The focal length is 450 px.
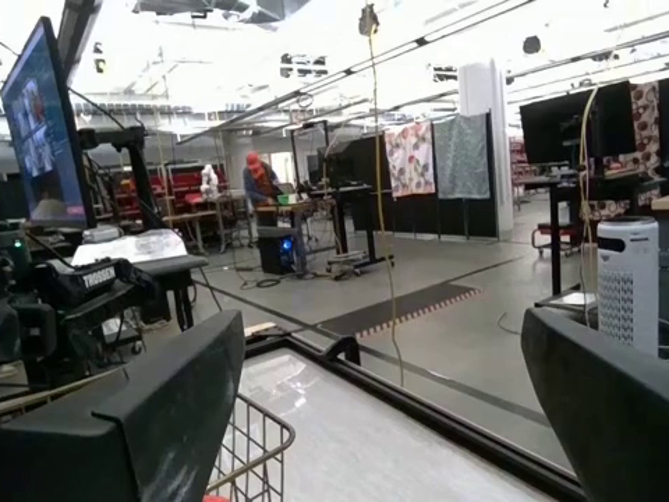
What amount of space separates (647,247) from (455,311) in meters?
2.17

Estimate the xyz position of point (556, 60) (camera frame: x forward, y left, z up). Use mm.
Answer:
(4915, -2435, 2083)

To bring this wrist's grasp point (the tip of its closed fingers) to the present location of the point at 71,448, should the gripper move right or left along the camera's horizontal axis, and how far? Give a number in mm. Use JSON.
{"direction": "left", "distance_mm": 44}

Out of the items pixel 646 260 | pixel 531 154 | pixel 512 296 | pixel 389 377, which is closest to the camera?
pixel 646 260

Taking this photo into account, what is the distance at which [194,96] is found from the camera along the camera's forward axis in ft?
17.26

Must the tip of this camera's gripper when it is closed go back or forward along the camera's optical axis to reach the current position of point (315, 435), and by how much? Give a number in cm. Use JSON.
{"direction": "forward", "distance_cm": 46.0}

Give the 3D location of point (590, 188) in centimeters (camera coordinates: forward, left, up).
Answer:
(193.8, -110.6, 26.8)

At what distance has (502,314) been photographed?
3.30 metres

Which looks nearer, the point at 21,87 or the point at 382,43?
the point at 21,87

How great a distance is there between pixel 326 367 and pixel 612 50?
5.25 metres

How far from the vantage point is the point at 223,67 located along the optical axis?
529.0 centimetres

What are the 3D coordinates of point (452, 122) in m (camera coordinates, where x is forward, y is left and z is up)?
(5.258, -1.369, 1.496)

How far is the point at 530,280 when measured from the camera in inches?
159.12

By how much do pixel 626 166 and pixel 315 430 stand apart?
6.691 ft

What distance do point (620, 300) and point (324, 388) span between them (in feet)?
3.81

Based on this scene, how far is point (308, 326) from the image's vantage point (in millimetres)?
3456

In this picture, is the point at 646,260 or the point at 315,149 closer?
the point at 646,260

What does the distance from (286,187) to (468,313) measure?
9.209ft

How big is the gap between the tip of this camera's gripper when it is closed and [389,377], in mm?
2537

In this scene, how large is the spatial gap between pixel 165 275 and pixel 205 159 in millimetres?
4660

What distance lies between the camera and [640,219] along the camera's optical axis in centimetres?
141.4

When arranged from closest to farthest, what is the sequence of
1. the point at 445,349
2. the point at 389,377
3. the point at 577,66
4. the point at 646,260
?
the point at 646,260
the point at 389,377
the point at 445,349
the point at 577,66

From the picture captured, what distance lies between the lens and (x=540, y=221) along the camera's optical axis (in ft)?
19.14

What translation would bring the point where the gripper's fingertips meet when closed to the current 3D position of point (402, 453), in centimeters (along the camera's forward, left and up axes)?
(39.9, -6.4, -21.0)

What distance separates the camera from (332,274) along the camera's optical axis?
4964 millimetres

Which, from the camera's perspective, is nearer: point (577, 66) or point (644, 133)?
point (644, 133)

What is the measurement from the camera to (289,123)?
220.63 inches
